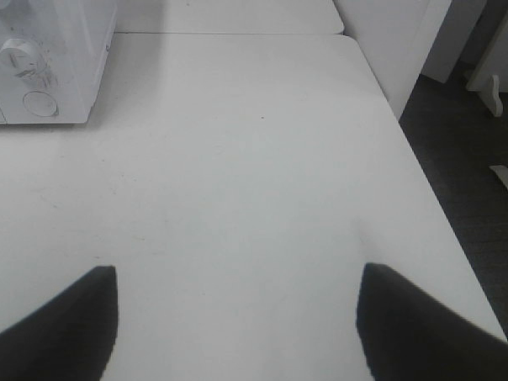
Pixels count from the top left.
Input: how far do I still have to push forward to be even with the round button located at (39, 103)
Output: Something like 15.3 in.
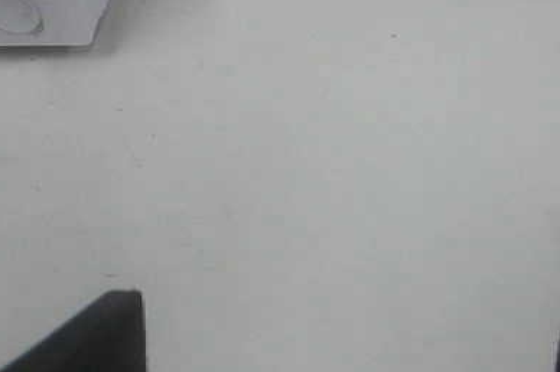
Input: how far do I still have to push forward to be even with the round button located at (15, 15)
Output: Something like 15.4 in.
